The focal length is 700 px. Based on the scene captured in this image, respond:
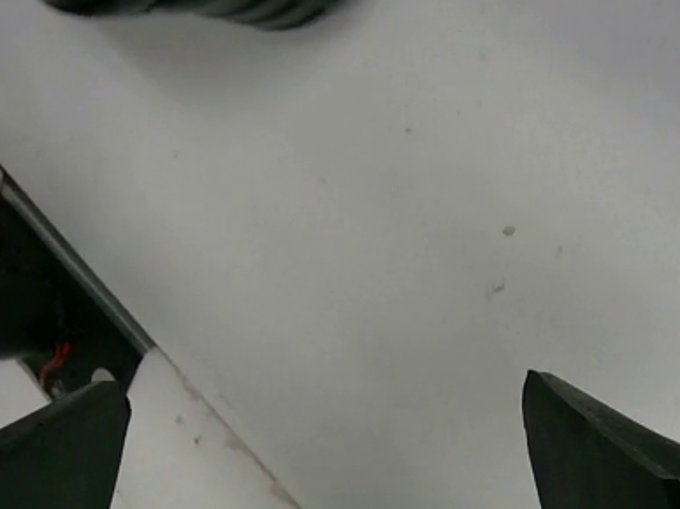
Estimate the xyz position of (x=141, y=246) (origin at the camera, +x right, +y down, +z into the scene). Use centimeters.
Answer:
(-13.1, -0.5, 46.0)

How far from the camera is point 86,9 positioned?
262 mm

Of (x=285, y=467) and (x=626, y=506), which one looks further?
(x=285, y=467)

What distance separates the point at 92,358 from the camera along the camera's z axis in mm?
495

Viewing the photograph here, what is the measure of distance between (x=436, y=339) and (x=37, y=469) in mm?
250

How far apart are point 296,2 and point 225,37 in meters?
0.097

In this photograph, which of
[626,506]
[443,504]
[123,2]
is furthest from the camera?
[443,504]

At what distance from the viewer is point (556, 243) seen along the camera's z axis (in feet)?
0.987

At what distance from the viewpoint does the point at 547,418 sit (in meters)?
0.132

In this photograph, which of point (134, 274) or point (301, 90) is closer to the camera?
point (301, 90)

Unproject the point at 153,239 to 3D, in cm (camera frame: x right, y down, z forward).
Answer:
(-12.0, -0.9, 45.2)

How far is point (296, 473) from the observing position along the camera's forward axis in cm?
39.8

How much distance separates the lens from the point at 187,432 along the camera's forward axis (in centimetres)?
44.8

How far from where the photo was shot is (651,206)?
0.278m

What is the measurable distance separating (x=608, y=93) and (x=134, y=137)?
0.295 m

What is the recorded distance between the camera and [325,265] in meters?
0.373

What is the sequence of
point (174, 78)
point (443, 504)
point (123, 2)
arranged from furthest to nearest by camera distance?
point (174, 78), point (443, 504), point (123, 2)

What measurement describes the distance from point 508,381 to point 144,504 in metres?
0.296

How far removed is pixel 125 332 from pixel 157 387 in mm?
43

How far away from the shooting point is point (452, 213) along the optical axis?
328 mm

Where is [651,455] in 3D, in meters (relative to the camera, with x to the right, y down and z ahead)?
(0.044, 0.028, 0.095)

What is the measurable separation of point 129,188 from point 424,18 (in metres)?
0.232

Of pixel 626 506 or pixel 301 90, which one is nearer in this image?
pixel 626 506
